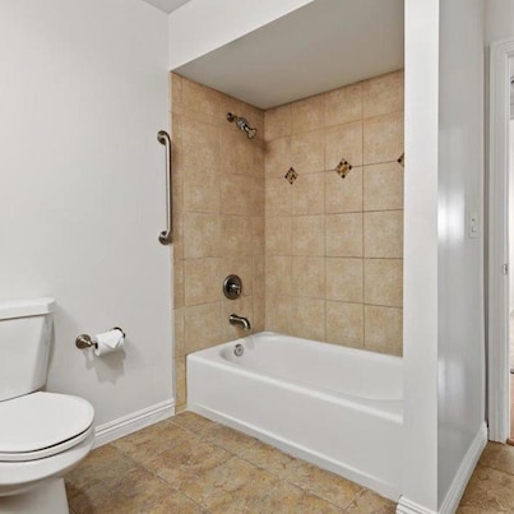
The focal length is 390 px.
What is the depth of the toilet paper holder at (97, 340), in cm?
187.3
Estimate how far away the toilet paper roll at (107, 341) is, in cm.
191.9
